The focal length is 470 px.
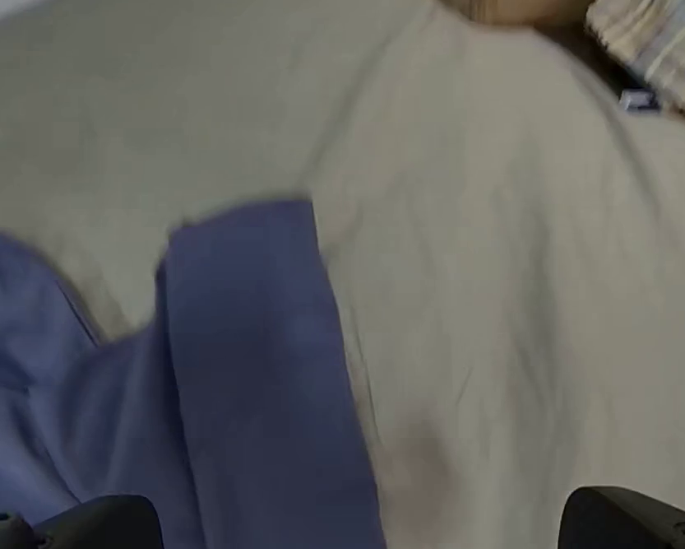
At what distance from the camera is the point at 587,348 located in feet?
0.603

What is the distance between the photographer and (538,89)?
310mm

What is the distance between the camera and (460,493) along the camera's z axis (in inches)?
6.07

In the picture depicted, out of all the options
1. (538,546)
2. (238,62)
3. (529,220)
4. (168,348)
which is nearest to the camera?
(538,546)

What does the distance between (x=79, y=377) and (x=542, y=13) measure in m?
0.480

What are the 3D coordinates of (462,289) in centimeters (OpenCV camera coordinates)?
(5.5, 0.7, 20.8)

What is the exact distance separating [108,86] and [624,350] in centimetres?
43.7

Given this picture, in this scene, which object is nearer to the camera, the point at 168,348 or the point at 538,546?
the point at 538,546

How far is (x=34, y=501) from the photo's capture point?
0.188 m

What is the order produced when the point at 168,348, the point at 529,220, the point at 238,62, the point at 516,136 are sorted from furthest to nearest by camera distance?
1. the point at 238,62
2. the point at 516,136
3. the point at 529,220
4. the point at 168,348

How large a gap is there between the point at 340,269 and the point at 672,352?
162 mm

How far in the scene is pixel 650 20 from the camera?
0.925ft

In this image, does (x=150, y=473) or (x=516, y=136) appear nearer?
(x=150, y=473)

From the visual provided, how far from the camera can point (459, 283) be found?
0.210 m

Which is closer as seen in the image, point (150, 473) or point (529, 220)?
point (150, 473)

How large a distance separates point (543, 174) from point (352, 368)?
16.1cm

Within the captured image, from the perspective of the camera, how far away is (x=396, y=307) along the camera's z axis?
0.205 meters

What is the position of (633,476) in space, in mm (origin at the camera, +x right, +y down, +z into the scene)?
(113, 79, 148)

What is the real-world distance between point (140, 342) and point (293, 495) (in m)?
0.099

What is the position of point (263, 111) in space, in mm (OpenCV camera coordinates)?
(-56, -113, 311)

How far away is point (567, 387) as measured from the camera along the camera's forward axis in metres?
0.174

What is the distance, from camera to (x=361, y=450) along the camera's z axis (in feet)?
0.551

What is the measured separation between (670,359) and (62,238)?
0.333 metres
